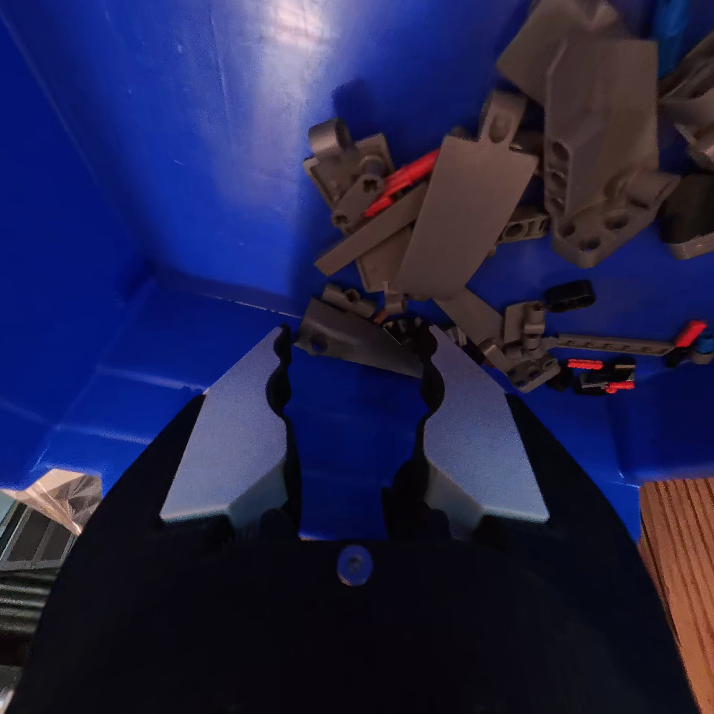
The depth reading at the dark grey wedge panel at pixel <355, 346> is 14.4cm.
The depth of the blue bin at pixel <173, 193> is 10.8cm.
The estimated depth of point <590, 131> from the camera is 6.4cm.
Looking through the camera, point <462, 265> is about 9.9cm away.
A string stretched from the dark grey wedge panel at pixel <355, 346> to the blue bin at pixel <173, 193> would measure 9.2cm.
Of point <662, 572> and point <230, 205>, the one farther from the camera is point <662, 572>.
